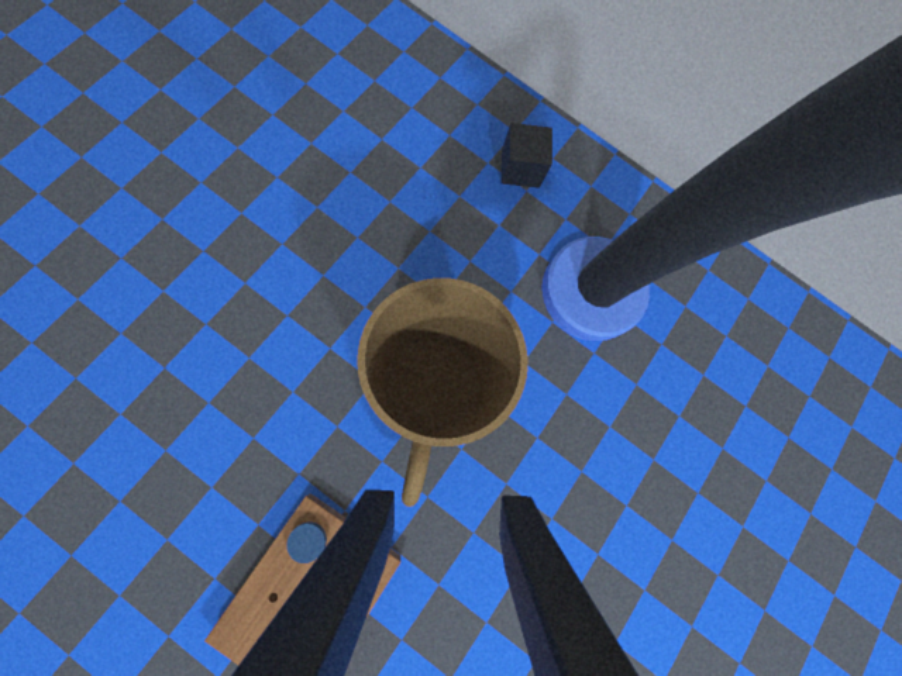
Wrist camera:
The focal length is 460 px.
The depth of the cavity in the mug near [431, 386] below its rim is 0.118 m.
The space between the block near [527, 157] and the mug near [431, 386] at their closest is 0.153 m.
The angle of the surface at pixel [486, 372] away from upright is 4°.
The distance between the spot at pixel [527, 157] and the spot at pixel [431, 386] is 0.210 m.
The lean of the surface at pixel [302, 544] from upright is 90°.
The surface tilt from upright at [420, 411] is 90°.
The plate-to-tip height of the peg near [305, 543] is 0.009 m.
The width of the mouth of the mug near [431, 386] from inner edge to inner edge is 0.086 m.
